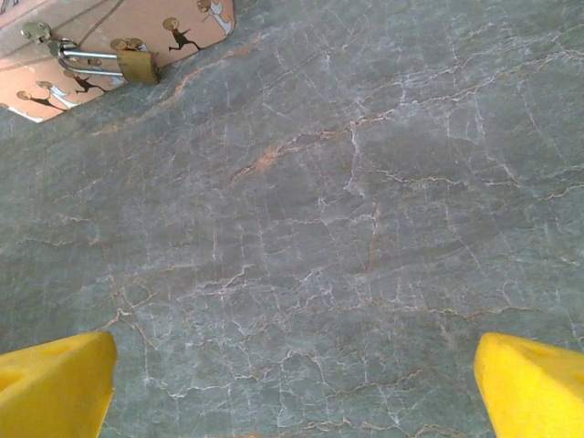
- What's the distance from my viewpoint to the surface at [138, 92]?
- about 31.1 centimetres
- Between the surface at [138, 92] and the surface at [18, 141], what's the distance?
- about 16.0 centimetres
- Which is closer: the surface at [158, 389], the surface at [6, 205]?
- the surface at [158, 389]
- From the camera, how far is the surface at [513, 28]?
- about 20.1 centimetres
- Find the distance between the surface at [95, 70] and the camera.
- about 29.3 centimetres
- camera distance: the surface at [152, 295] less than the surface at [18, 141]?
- yes
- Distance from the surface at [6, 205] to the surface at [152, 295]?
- about 21.5 centimetres
